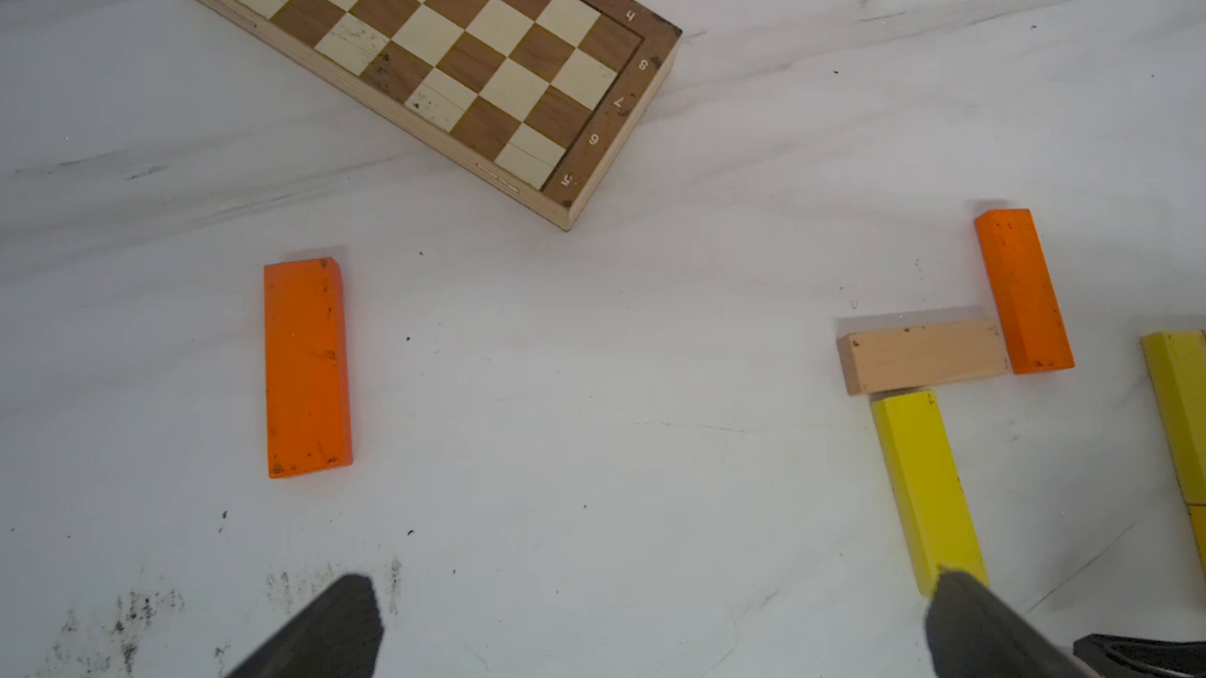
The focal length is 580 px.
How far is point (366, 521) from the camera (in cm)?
25.3
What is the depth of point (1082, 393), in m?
0.329
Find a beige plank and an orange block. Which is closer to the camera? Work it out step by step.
Beige plank: at (908, 357), depth ~ 30.2 cm
Orange block: at (306, 364), depth ~ 25.3 cm
Compare the depths: 25.3 < 30.2
Answer: orange block
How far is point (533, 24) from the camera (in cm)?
30.4
